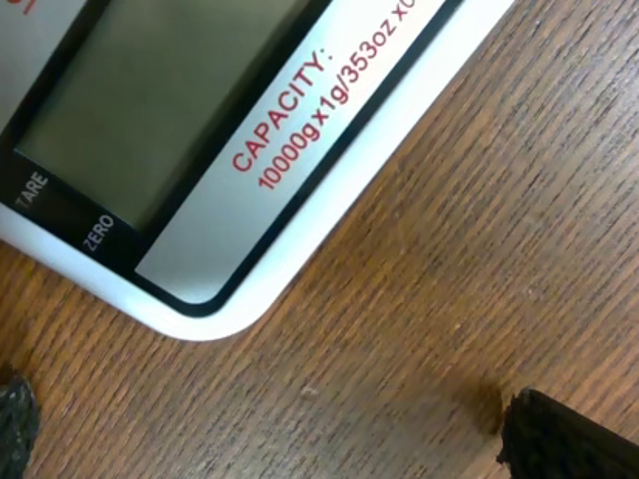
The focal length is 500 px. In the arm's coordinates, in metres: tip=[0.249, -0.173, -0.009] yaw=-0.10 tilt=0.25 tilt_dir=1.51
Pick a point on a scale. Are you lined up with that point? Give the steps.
Scale: at (152, 108)
Going straight down, the gripper lands at: (275, 401)
Error right in the image ~ -0.018 m
Error up in the image ~ 0.055 m
Image right, in the arm's axes = (cos(yaw), sin(yaw)) = (cos(-0.10), sin(-0.10)) = (0.995, -0.100)
Image up, in the arm's axes = (-sin(yaw), cos(yaw)) = (0.100, 0.995)
Move = error right * image right + error up * image up = -0.018 * (0.995, -0.100) + 0.055 * (0.100, 0.995) = (-0.012, 0.057) m
New position = tip + move = (0.249, -0.173) + (-0.012, 0.057) = (0.237, -0.116) m
Distance to move = sqrt((-0.012)**2 + 0.057**2) = 0.058 m
Lined up (within 0.02 m)? 0.058 >= 0.02, so no
